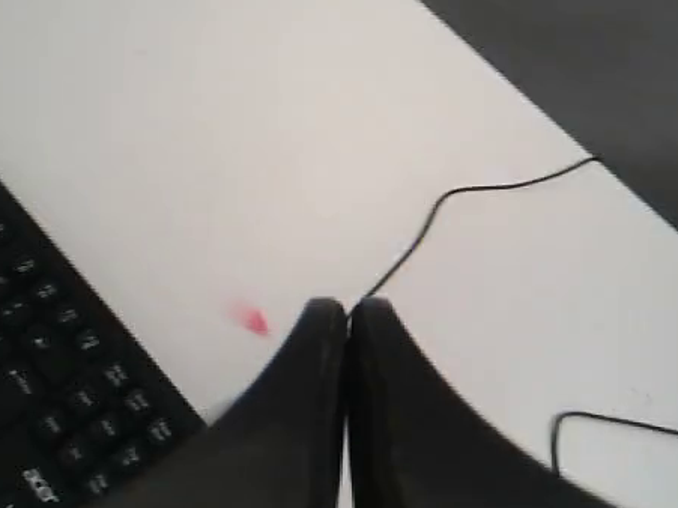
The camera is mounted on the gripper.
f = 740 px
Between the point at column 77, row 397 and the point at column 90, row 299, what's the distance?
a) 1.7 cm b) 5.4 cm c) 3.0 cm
b
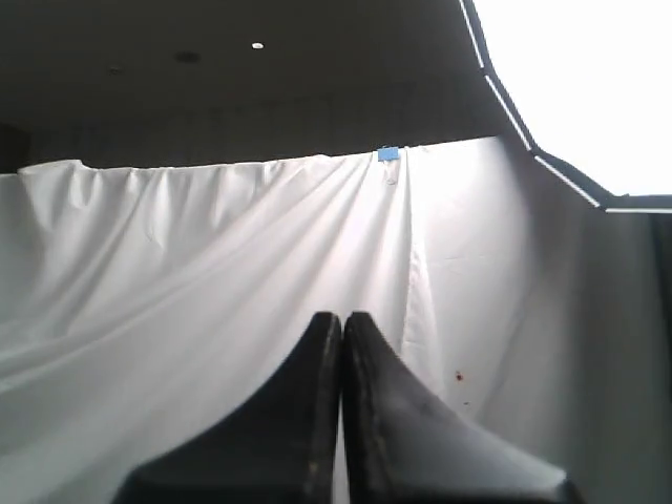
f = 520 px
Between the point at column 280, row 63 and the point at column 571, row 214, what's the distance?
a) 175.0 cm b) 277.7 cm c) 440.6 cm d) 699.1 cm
a
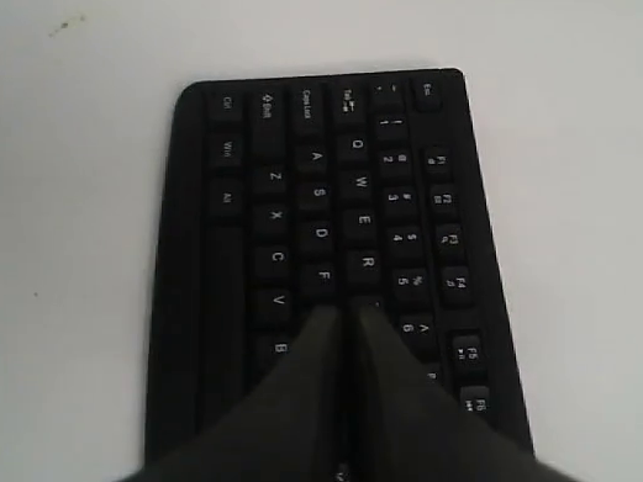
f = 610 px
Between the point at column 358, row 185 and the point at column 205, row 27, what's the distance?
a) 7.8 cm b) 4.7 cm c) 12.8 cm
c
